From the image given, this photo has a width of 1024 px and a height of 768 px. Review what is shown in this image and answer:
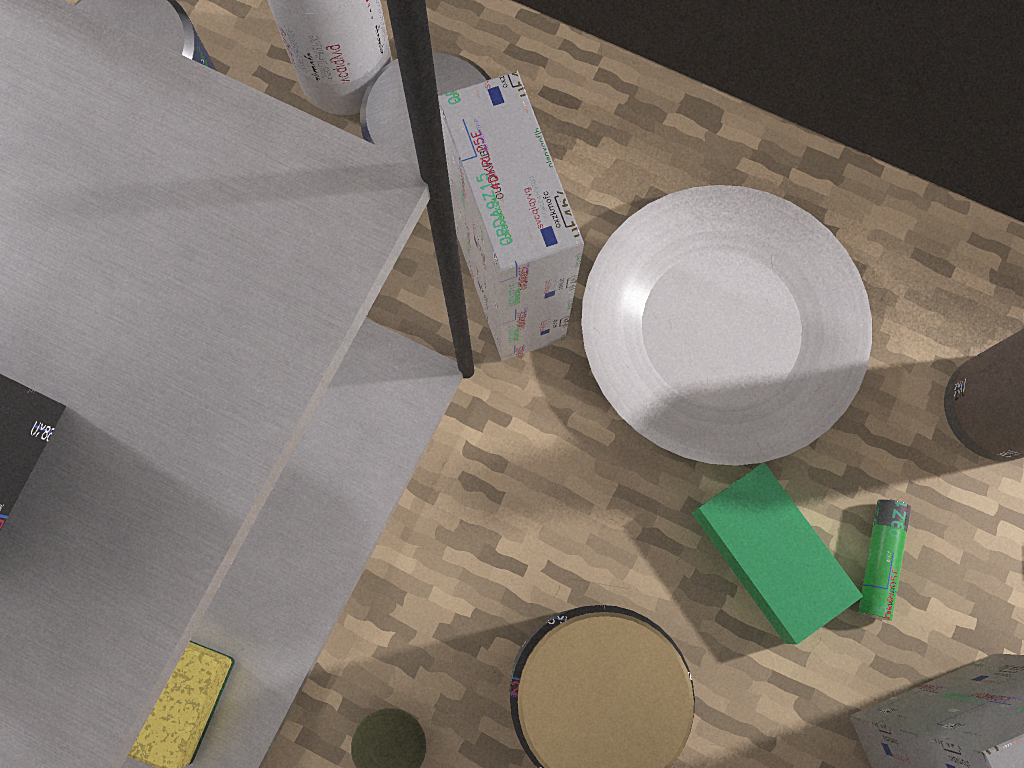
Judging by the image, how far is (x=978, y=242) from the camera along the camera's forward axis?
65.9 centimetres

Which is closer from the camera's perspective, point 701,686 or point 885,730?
point 885,730

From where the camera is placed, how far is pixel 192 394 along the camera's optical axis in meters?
0.341

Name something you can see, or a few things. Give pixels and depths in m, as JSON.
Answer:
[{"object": "plate", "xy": [726, 325], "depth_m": 0.643}, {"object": "jar", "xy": [601, 692], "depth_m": 0.492}]

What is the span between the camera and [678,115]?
676 millimetres

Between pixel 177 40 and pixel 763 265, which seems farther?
pixel 763 265

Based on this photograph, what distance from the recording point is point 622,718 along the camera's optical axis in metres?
0.489

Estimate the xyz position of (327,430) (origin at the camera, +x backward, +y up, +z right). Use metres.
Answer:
(-0.620, -0.027, -0.106)

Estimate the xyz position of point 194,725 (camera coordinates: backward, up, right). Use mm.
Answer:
(-555, -175, -163)

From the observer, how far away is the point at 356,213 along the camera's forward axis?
0.354 m

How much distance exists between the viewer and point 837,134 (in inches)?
39.55

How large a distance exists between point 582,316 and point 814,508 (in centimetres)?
17.3

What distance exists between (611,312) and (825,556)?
182 millimetres

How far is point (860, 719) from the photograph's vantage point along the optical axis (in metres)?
0.580

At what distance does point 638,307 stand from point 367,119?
0.194 metres

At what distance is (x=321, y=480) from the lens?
2.015 ft

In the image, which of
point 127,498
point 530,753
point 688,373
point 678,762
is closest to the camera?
point 127,498

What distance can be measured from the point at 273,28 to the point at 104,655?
47.7cm
